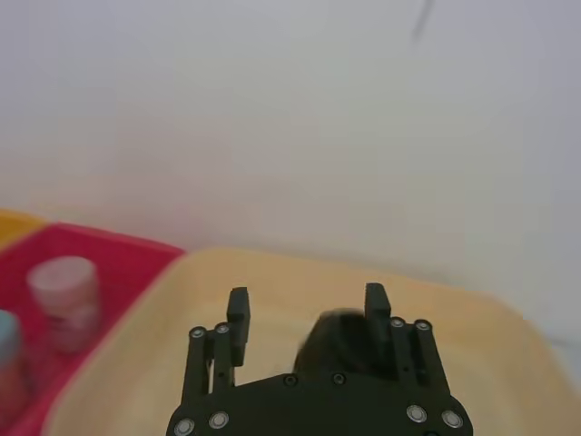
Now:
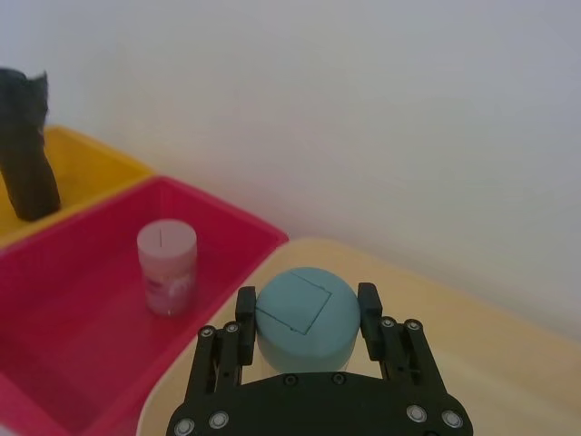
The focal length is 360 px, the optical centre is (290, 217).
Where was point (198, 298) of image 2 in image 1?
[109, 328]
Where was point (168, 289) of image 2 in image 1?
[72, 320]
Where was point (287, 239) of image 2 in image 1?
[185, 254]
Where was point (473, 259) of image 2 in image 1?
[349, 238]
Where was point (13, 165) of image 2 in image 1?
out of view
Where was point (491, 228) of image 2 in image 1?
[355, 209]
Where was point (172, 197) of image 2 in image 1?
[68, 240]
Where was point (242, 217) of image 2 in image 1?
[141, 243]
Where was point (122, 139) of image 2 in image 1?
[4, 197]
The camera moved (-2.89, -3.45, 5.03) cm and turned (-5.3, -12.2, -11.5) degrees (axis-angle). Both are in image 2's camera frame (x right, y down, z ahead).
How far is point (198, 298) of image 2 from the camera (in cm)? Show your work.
Match in image 1: (109, 328)
Lens distortion: small
With the camera's turn undone = (109, 328) rotated by (5.3, 12.2, 11.5) degrees = (186, 258)
Parallax in y = 258 - 298 = -40 px
Pixels from centre = 258 - 217 = 41 px
Depth = (focal length × move down - pixels from centre × move ahead) / parallax = (360 × (-3.45) - 41 × 5.03) / (-40) = (-1242 - 206.23) / (-40) = -1448.23 / (-40) = 36.2 cm
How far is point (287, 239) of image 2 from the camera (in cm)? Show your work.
Match in image 1: (185, 254)
Lens distortion: small
With the camera's turn undone = (185, 254) rotated by (5.3, 12.2, 11.5) degrees = (262, 207)
Parallax in y = 207 - 239 = -32 px
Pixels from centre = 207 - 217 = -10 px
Depth = (focal length × move down - pixels from centre × move ahead) / parallax = (360 × (-3.45) - (-10) × 5.03) / (-32) = (-1242 - (-50.3)) / (-32) = -1191.7 / (-32) = 37.2 cm
